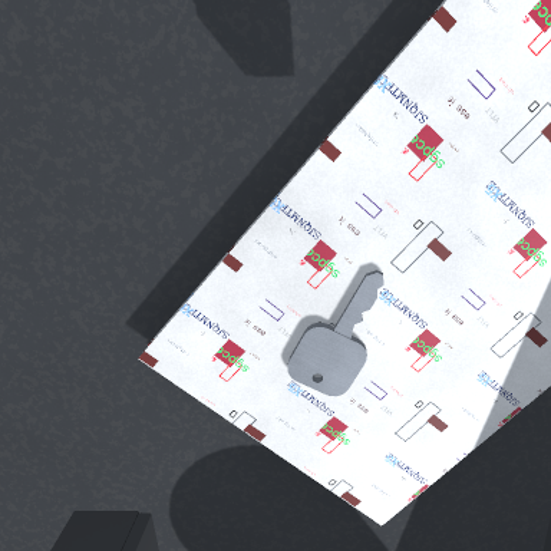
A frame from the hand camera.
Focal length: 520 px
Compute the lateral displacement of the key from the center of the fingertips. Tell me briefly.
Probably 0.006 m left.
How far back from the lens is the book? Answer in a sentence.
That's 0.175 m.
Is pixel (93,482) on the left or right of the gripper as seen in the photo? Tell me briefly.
Should be left.
